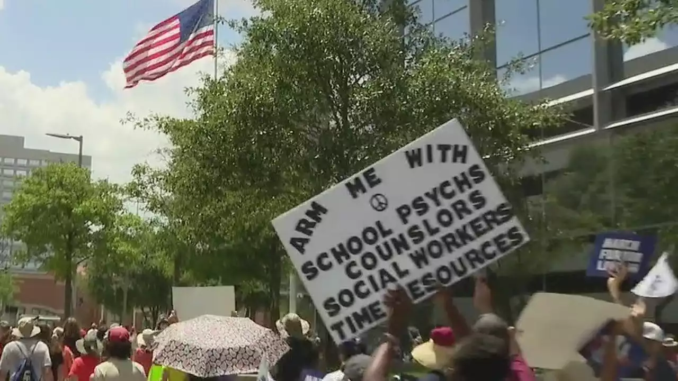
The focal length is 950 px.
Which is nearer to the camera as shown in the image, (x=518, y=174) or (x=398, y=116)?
(x=398, y=116)

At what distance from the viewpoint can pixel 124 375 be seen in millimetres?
7246

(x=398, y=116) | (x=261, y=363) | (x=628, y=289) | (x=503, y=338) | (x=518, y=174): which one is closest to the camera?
(x=503, y=338)

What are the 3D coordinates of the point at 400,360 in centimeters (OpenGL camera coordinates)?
(33, -92, -514)

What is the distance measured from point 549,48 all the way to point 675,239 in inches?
264

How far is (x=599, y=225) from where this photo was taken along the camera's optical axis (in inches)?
744

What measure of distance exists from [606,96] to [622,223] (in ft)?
11.3

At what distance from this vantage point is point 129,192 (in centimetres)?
2845

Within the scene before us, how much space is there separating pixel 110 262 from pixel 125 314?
57.7ft

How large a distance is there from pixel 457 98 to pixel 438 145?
9.69 metres

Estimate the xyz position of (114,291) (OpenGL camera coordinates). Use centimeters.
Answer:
(-1482, -666, -6294)

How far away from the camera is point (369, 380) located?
4039mm

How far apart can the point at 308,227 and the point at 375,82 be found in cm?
942

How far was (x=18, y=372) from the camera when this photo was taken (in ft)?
34.1

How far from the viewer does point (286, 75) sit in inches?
567

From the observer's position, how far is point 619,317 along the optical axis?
4590 millimetres

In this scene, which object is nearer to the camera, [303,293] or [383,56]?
[383,56]

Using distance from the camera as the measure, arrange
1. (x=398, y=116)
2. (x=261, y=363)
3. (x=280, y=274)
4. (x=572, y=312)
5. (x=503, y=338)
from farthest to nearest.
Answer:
(x=280, y=274)
(x=398, y=116)
(x=261, y=363)
(x=572, y=312)
(x=503, y=338)

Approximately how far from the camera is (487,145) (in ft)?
52.7

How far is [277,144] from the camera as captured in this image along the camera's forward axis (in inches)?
583

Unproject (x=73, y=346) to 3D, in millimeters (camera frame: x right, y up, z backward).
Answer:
(-3088, -1820, -11078)

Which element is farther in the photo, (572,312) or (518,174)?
(518,174)

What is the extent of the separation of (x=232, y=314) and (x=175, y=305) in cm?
113
